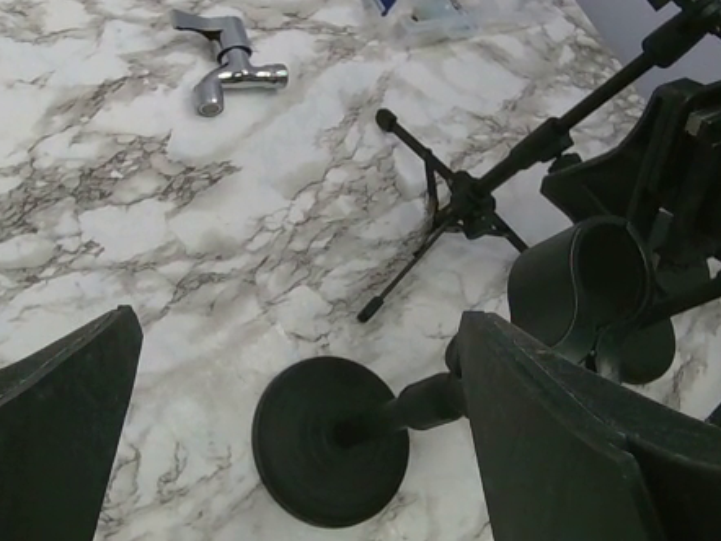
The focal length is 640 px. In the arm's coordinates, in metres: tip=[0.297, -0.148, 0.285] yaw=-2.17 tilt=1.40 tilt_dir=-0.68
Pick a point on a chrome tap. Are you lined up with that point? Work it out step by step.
Chrome tap: pixel (225, 33)
Going straight down, the gripper lands at: (128, 490)
Offset right in the picture ≈ 0.020 m
Offset up in the picture ≈ 0.337 m
Picture right, in the arm's axes = (cos(yaw), sin(yaw)) = (cos(-2.17), sin(-2.17)) = (-0.564, -0.826)
Picture up, in the arm's axes = (-sin(yaw), cos(yaw)) = (0.826, -0.564)
Move = offset right × picture right + offset up × picture up = 0.020 × (-0.564, -0.826) + 0.337 × (0.826, -0.564) = (0.267, -0.207) m
New position = tip + move = (0.297, -0.148) + (0.267, -0.207) = (0.564, -0.355) m
Length of the move = √(0.267² + (-0.207)²) = 0.338 m
Lined up (within 0.02 m)? 0.338 ≥ 0.02, so no
